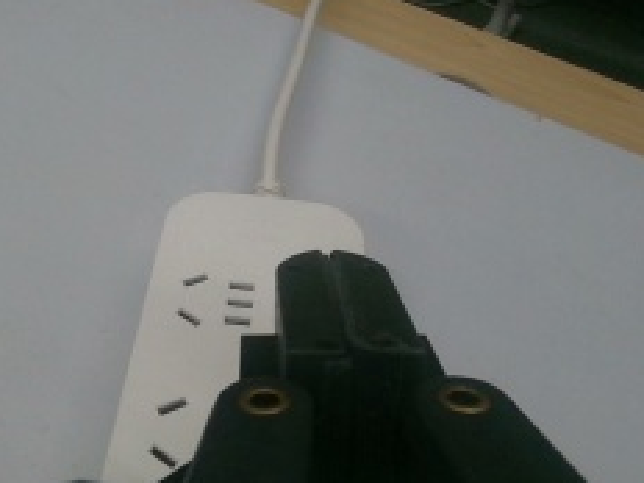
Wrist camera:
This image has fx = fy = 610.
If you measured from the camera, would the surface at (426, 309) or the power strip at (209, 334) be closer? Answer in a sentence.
That would be the power strip at (209, 334).
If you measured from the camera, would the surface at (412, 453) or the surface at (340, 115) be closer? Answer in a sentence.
That would be the surface at (412, 453).
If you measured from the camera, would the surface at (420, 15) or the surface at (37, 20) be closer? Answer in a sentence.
That would be the surface at (37, 20).
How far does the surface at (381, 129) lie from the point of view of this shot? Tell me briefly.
29.0 cm.
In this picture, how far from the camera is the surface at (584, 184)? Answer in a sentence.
It's 28.8 cm away.
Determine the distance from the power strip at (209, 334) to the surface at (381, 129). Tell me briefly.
Somewhere around 15.6 cm.
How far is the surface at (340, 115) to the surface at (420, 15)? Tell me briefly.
About 14.5 cm, straight-line.
